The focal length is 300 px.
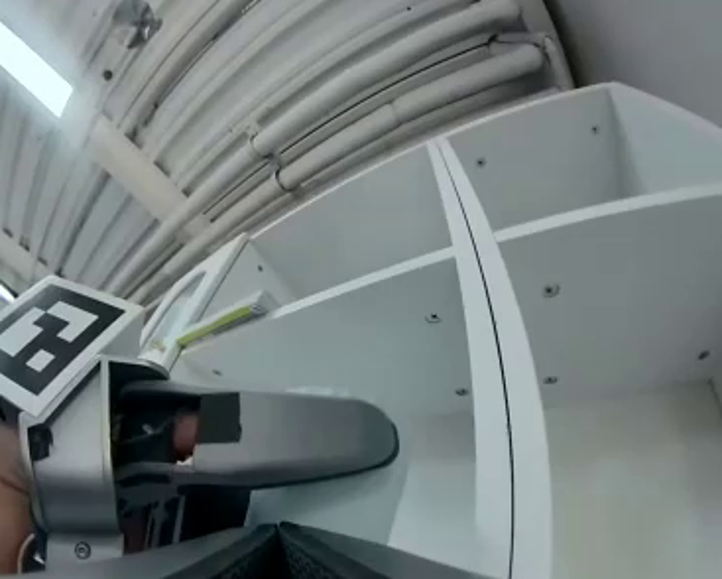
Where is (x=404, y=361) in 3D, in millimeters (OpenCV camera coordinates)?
(48, 75, 319)

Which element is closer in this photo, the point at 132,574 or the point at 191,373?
the point at 132,574

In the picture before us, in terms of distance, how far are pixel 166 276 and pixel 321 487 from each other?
1.80 meters

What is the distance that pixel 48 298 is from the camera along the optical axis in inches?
3.43

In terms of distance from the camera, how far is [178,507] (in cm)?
10.1

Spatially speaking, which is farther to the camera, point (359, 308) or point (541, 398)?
point (541, 398)

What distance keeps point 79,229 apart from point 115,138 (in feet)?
3.55

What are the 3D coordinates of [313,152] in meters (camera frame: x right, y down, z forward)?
(-0.152, -0.500, 1.081)

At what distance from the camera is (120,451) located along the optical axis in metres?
0.07

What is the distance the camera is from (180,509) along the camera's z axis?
3.98 inches

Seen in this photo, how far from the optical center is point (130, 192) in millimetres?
1358

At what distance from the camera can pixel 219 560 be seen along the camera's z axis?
52mm

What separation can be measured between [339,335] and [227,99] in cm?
151.4

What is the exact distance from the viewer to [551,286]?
0.768 feet

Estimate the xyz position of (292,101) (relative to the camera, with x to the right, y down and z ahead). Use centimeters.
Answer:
(-25.9, -84.2, 126.2)

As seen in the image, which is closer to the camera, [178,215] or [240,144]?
[178,215]

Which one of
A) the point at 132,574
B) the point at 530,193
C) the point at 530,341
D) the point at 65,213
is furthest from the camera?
the point at 65,213

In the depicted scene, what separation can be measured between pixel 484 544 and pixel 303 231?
0.56 metres

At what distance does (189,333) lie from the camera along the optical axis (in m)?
0.36

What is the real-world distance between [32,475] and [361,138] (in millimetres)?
1151

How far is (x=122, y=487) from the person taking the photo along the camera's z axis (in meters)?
0.07

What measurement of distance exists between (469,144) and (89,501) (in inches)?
21.50

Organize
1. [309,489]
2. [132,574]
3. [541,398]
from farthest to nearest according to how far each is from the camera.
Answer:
1. [541,398]
2. [309,489]
3. [132,574]
